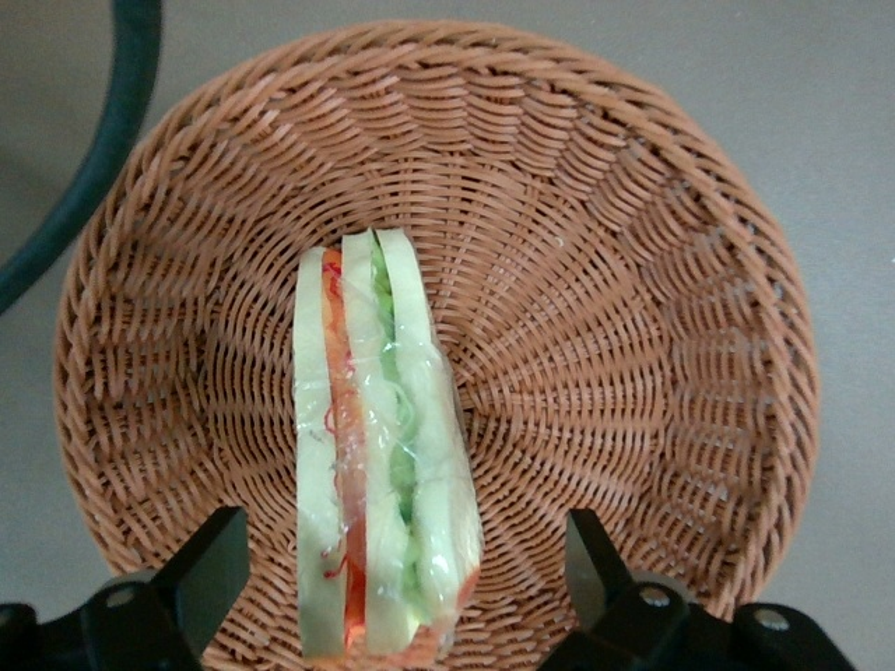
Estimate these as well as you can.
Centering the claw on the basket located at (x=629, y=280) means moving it 3.5 in to the right and 2.6 in up.
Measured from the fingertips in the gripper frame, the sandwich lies 0.4 in to the left, 0.7 in up and 0.1 in forward.
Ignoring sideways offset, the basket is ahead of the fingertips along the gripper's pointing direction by 3.1 in.
